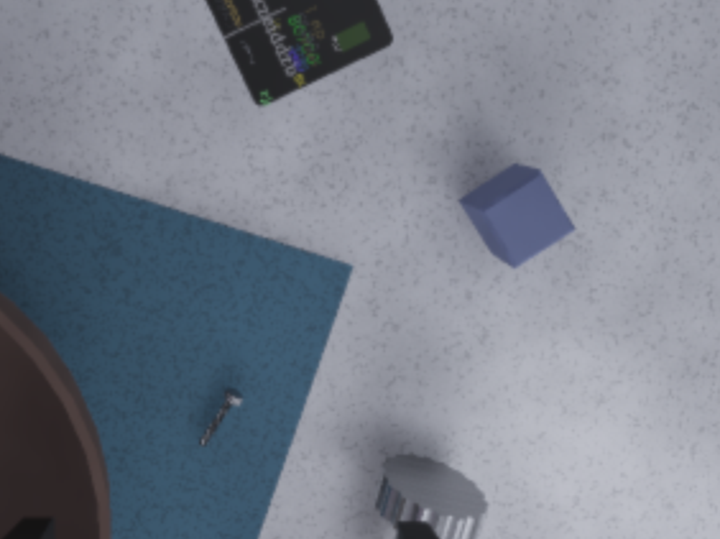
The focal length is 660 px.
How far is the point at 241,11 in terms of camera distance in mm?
214

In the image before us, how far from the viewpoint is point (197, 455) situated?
0.251m

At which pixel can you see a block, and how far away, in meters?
[517,215], 0.223 meters

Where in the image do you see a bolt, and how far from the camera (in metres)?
(220,415), 0.243 metres

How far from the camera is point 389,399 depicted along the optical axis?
0.259m

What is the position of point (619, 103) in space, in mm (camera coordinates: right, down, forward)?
(92, -61, 244)

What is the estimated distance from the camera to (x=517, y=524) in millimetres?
280

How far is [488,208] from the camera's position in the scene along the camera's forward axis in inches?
8.68

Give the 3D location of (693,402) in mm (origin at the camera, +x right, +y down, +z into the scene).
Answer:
(127, 49, 279)

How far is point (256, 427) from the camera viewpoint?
25.2cm

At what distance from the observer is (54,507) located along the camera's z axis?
0.750 ft

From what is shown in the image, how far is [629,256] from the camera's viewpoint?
259 millimetres
